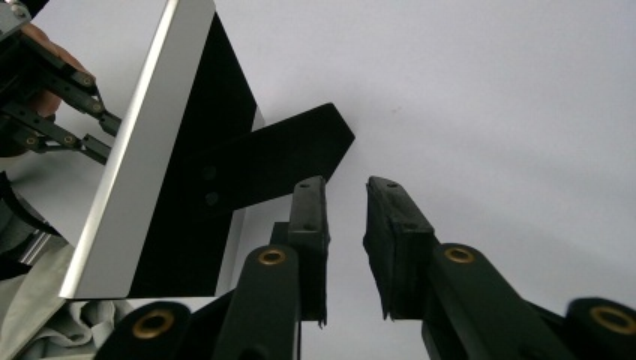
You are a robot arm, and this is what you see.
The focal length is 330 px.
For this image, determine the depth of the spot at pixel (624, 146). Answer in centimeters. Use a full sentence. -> The distance between the lens and the spot at pixel (624, 146) is 21.9 centimeters.
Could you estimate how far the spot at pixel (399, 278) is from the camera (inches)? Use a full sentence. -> From where the picture was taken, the spot at pixel (399, 278) is about 2.9 inches away.
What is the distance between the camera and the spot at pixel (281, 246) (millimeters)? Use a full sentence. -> The range from the camera to the spot at pixel (281, 246) is 73 millimeters.
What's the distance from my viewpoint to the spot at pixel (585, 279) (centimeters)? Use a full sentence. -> The distance between the lens and the spot at pixel (585, 279) is 20.0 centimeters.
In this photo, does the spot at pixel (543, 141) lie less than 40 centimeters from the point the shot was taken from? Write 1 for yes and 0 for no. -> 1
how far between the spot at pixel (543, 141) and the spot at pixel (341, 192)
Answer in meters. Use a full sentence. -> The direct distance between the spot at pixel (543, 141) and the spot at pixel (341, 192) works out to 0.153 meters.
